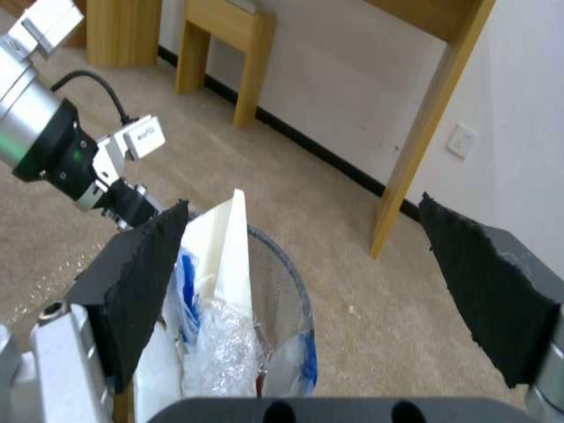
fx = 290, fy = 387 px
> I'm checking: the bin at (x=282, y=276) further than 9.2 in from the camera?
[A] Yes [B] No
[A] Yes
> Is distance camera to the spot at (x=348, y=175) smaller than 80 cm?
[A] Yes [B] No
[B] No
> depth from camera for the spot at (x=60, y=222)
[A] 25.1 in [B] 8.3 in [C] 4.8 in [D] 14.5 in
[A] 25.1 in
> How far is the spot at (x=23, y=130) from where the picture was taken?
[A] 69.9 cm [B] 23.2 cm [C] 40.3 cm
[B] 23.2 cm
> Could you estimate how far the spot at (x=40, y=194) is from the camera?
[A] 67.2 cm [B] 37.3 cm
[A] 67.2 cm
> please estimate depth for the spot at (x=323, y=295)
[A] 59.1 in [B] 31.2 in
[B] 31.2 in
